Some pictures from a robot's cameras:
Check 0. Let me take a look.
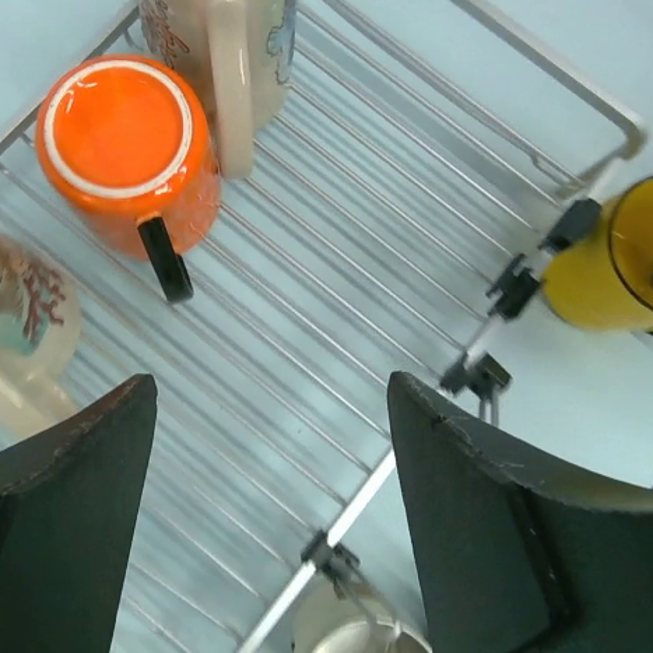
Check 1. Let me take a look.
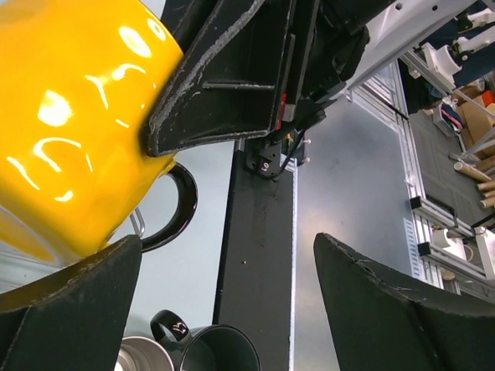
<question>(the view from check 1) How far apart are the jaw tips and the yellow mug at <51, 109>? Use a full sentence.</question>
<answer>The gap from the gripper tips to the yellow mug at <51, 109> is around 86 mm.</answer>
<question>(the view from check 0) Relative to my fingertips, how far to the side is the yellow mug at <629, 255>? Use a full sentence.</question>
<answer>Relative to the jaws, the side-to-side position of the yellow mug at <629, 255> is 221 mm to the right.</answer>
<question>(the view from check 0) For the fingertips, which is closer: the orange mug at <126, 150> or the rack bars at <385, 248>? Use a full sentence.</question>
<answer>Out of the orange mug at <126, 150> and the rack bars at <385, 248>, the TCP is closer to the orange mug.</answer>
